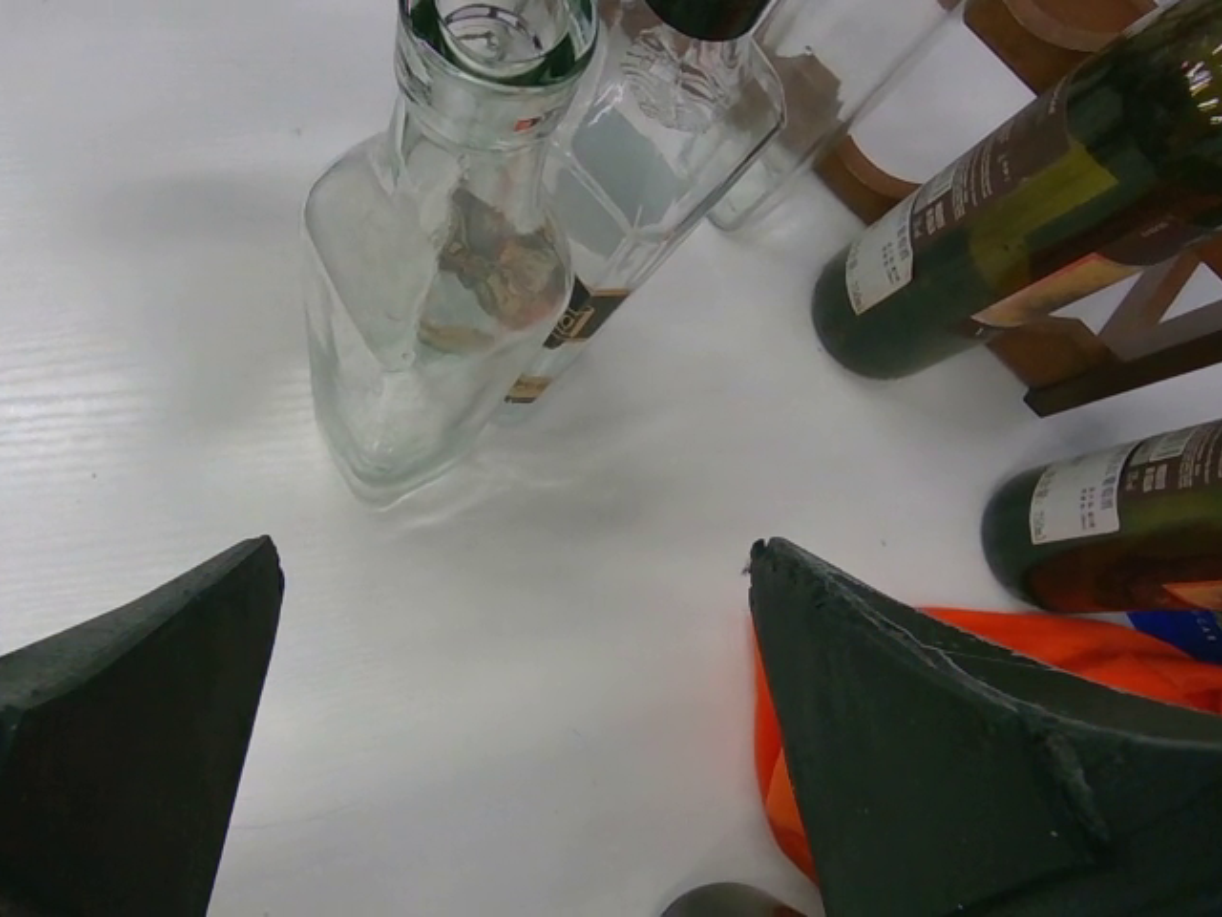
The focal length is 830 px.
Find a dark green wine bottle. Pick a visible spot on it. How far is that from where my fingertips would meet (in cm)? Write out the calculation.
Where the fingertips would meet: at (512, 554), depth ≈ 15.0 cm
Dark green wine bottle: at (1175, 142), depth ≈ 25.0 cm
Ahead = object depth - fingertip depth = 25.0 - 15.0 = 10.0 cm
Right of the fingertips ≈ 20.1 cm
Down from the fingertips ≈ -11.4 cm
Straight-line distance = √(ahead² + right² + down²) = √(10.0² + 20.1² + (-11.4)²) = 25.2 cm
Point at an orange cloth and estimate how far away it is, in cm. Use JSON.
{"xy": [1117, 658], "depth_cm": 38.2}
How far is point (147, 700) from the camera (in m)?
0.097
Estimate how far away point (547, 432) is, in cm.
38.1
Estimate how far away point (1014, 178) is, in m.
0.294
